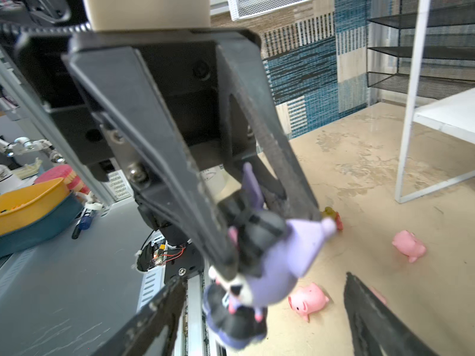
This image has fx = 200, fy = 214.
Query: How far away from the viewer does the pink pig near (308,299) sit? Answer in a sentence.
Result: From the viewpoint of this photo, the pink pig near (308,299) is 255mm away.
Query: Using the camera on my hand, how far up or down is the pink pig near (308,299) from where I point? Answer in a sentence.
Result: In the gripper frame, the pink pig near (308,299)'s up/down displacement from the approach line is 160mm down.
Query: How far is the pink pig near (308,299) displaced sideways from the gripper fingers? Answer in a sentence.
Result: The TCP must translate sideways to align with the pink pig near (308,299), by 57mm right.
